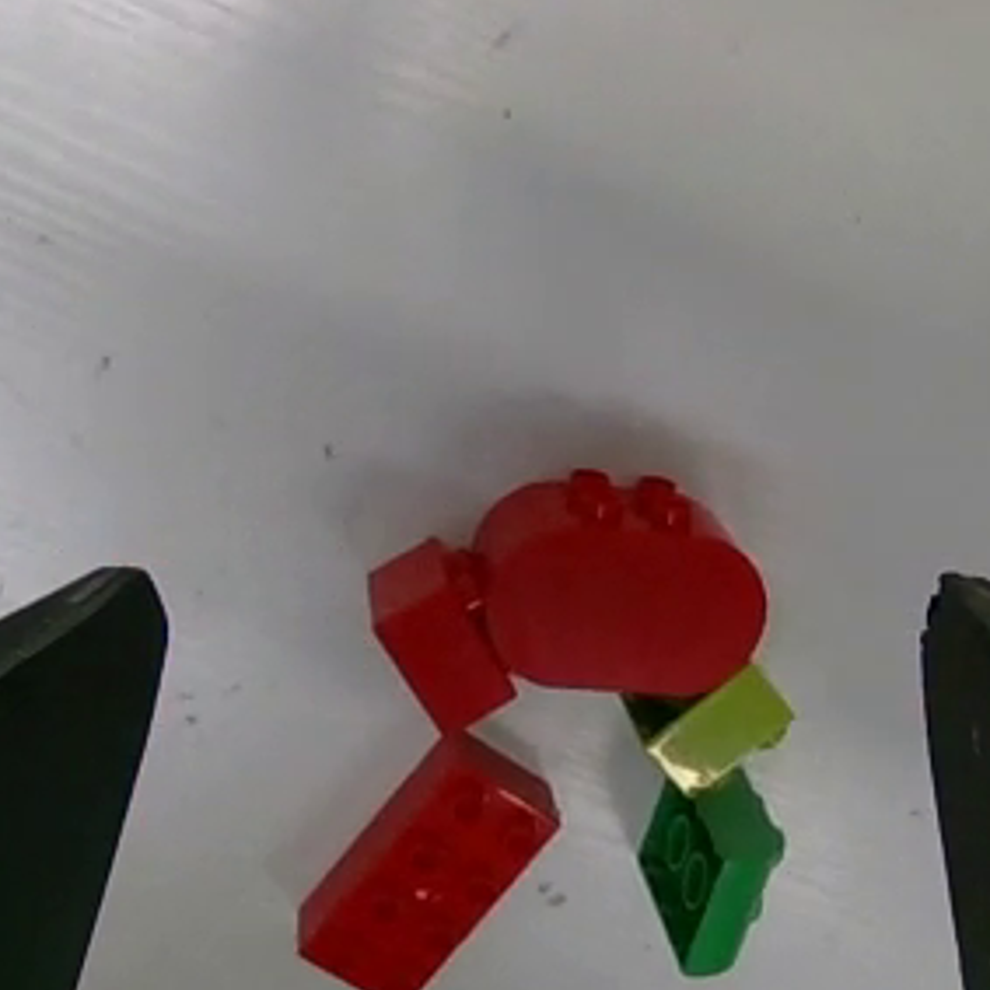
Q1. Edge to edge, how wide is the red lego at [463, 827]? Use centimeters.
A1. 3 cm

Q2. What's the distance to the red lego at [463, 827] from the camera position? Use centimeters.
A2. 32 cm

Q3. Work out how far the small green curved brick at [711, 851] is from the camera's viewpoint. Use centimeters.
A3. 32 cm

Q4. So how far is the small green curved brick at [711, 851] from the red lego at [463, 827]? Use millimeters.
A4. 58 mm

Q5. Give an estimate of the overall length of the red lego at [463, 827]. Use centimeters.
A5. 7 cm

